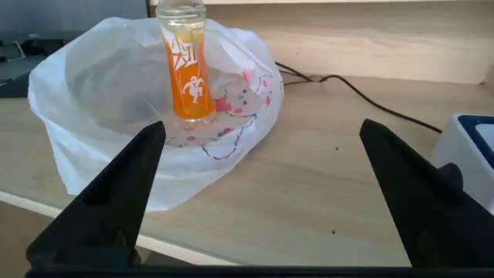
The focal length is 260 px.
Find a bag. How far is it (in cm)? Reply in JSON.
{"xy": [100, 89], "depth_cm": 34.3}
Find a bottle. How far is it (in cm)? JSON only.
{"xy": [181, 14], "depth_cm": 32.6}
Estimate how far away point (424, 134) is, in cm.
36.8
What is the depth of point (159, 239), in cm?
24.7
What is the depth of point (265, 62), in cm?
40.8
